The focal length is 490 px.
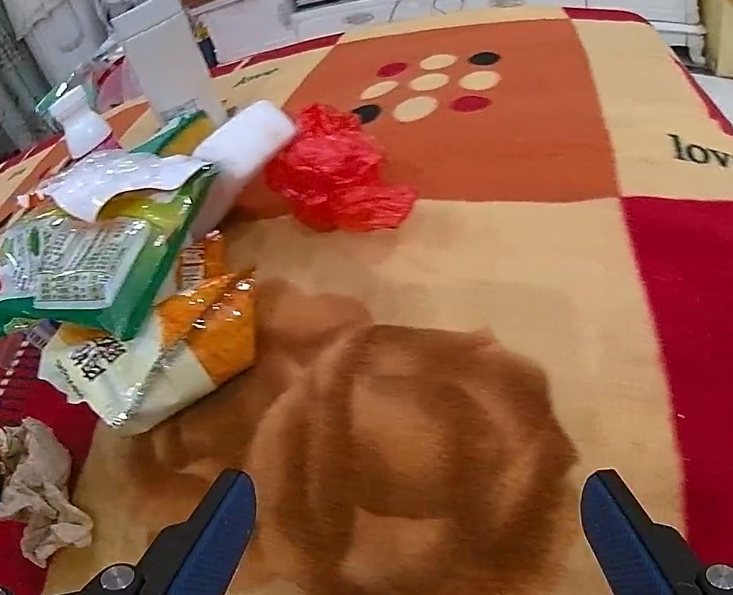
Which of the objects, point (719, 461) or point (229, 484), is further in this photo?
point (719, 461)

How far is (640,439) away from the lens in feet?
0.463

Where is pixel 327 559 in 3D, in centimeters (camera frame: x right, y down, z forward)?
(-1.5, 8.7, 14.6)

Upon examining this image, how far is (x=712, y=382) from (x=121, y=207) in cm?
24.1

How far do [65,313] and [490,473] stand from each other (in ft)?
0.562

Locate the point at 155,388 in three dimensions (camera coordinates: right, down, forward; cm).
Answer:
(-8.2, 3.3, 17.4)

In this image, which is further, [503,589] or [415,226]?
[415,226]

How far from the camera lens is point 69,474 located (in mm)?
200

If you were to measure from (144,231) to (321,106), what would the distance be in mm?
135

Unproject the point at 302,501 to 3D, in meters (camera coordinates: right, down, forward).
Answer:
(-0.024, 0.072, 0.163)

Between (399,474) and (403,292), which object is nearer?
(399,474)

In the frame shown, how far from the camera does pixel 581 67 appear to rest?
338 mm

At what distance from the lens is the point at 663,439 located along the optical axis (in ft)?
0.452

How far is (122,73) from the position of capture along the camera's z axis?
1.599m

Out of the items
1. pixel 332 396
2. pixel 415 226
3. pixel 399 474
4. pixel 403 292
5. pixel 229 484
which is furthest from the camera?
pixel 415 226

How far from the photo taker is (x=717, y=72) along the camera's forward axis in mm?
1231

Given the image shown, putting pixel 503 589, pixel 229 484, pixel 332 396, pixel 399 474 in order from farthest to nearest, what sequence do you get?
pixel 332 396 → pixel 399 474 → pixel 503 589 → pixel 229 484

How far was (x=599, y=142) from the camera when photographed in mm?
258

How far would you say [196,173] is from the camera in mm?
202

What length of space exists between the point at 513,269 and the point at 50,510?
23.5cm

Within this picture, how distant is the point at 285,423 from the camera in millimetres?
188

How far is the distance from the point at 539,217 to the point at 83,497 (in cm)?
26.1

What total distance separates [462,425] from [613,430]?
2.11 inches
